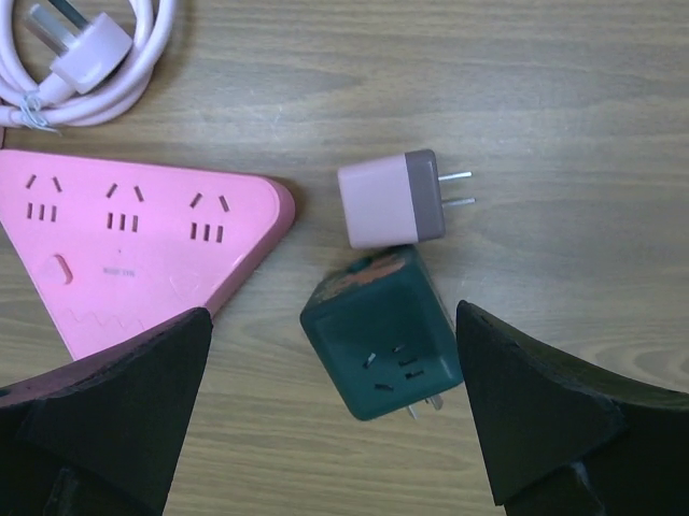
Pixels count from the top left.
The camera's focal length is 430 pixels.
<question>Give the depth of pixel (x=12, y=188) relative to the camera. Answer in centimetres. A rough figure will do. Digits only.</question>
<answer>20</answer>
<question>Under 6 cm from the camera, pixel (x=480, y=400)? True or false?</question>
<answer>false</answer>
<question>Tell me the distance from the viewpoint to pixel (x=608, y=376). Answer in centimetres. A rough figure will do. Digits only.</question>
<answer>8</answer>
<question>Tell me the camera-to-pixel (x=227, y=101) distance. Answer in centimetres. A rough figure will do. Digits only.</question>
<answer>22</answer>
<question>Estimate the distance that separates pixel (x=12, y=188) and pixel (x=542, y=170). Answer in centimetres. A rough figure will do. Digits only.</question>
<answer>26</answer>
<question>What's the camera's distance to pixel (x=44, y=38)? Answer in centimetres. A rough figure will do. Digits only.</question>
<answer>19</answer>
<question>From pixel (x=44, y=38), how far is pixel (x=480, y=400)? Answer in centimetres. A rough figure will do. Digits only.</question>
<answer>23</answer>
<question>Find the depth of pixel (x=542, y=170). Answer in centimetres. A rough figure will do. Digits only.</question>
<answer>21</answer>
